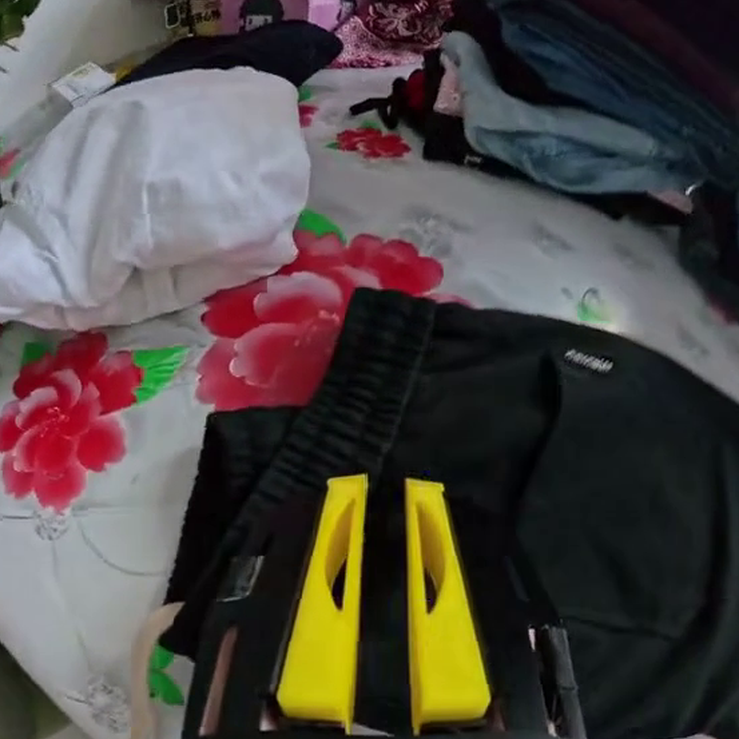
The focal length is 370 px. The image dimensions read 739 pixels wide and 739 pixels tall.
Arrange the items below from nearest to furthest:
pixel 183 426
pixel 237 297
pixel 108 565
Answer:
pixel 108 565 → pixel 183 426 → pixel 237 297

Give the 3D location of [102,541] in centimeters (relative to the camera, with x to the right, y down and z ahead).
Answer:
(-18.9, 10.4, 20.3)

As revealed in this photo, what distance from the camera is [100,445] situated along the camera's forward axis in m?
0.24

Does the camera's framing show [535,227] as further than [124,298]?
Yes

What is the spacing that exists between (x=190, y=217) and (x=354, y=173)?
255 millimetres

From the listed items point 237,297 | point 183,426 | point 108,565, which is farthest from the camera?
point 237,297

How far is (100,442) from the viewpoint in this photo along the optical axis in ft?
0.80

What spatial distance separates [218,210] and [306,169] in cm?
8.6

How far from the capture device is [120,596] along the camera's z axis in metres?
0.18

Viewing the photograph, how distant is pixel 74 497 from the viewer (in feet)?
0.71

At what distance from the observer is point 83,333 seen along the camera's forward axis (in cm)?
29.7

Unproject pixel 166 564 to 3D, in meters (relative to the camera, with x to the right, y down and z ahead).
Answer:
(-0.135, 0.116, 0.200)

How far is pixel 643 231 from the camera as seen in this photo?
49.1cm

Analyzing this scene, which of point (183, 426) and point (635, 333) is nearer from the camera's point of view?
point (183, 426)

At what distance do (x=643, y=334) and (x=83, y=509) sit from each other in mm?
554

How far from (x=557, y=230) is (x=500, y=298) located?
175 mm

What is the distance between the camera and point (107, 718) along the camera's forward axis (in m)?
0.14

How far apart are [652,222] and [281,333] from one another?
22.68 inches

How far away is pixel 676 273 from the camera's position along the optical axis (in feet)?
1.49

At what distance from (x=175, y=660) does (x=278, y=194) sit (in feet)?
1.07

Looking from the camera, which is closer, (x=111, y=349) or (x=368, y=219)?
(x=111, y=349)

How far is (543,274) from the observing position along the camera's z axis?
14.93 inches

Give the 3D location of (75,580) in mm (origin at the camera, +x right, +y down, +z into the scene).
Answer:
(-209, 127, 185)
